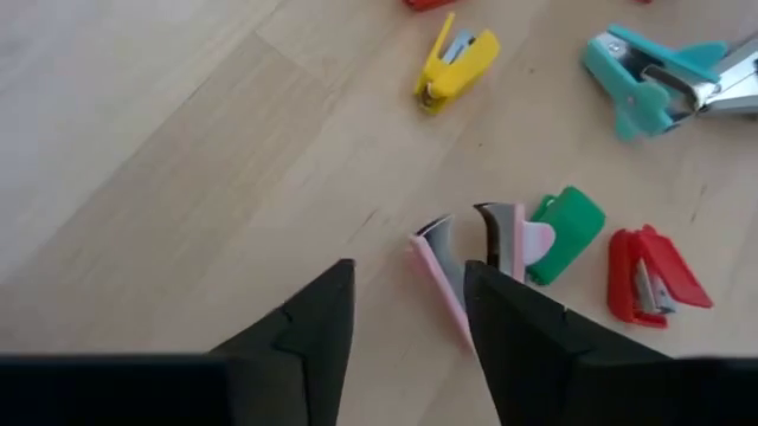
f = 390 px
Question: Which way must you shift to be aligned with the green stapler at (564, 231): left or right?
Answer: I'd say right.

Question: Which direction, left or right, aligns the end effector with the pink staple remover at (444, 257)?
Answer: Pretty sure it's right.

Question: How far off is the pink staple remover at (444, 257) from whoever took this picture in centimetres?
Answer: I'd estimate 14.6cm.

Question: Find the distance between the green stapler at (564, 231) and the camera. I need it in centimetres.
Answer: I'd estimate 14.4cm.

